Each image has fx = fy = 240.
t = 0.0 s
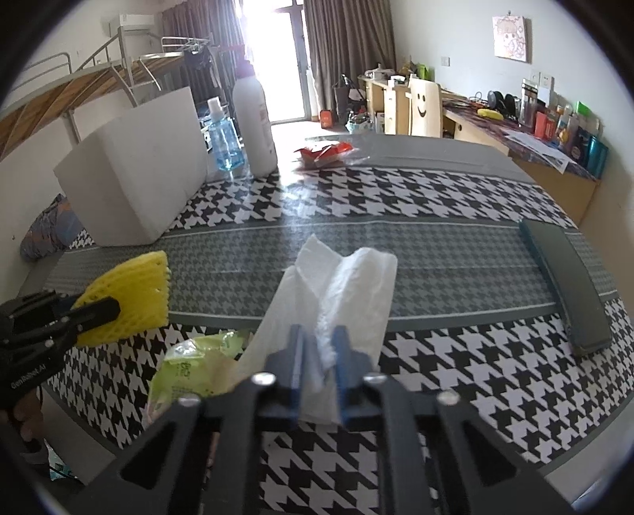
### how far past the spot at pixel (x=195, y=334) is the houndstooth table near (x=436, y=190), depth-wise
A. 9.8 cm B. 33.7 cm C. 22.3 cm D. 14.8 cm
A

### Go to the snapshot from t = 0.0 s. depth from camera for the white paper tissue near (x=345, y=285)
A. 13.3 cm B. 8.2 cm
A

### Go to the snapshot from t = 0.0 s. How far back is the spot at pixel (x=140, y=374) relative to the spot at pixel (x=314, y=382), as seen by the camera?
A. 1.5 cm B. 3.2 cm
B

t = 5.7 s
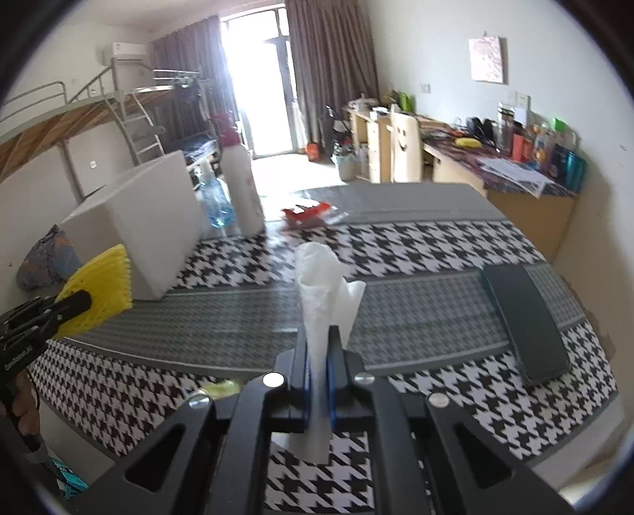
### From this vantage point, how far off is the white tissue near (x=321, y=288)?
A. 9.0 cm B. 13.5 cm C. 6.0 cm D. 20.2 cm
B

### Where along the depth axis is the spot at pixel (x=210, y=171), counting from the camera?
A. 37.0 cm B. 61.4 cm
A

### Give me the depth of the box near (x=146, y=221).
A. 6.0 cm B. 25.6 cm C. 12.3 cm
B

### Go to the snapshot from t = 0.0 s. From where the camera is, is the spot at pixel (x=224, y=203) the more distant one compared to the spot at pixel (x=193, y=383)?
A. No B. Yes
B

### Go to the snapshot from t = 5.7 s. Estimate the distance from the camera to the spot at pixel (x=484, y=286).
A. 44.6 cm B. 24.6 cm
B

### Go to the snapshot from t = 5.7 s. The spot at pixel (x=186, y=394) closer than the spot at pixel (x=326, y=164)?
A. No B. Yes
B

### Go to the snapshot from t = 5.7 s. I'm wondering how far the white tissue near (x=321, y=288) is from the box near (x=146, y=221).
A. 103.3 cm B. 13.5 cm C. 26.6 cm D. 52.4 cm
C

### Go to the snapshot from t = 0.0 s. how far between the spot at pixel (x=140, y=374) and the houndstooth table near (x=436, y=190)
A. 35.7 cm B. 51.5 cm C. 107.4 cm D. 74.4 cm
A

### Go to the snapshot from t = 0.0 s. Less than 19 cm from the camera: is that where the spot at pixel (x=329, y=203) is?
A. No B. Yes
A

